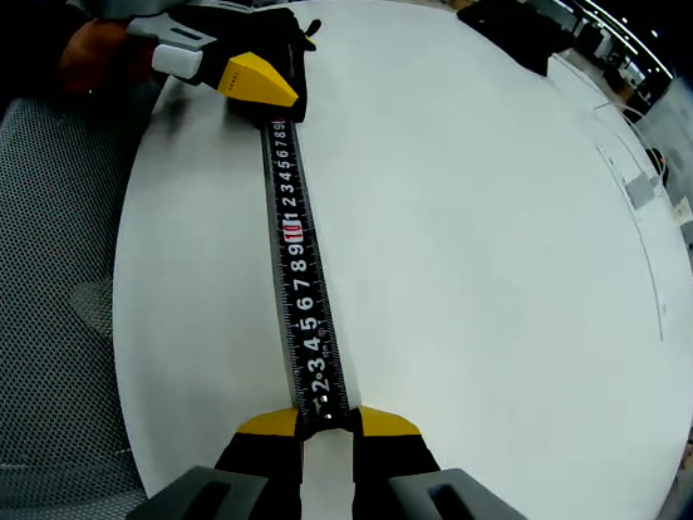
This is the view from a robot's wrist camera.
**Give me the depth of the spot at pixel (156,371). In centimeters, please. Format: JSON**
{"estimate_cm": 11.6}

**how far the spot at pixel (156,371) from the spot at pixel (263,353)
In centimeters, please. Format: JSON**
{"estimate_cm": 7.0}

**How far off is the spot at pixel (211,377) from whoever took this picture, in centimeters? Format: JSON**
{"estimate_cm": 11.9}

**Is the spot at pixel (263,353) nearer the camera than the spot at pixel (195,138), or is it the reverse? Format: JSON**
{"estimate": "spot at pixel (263,353)"}

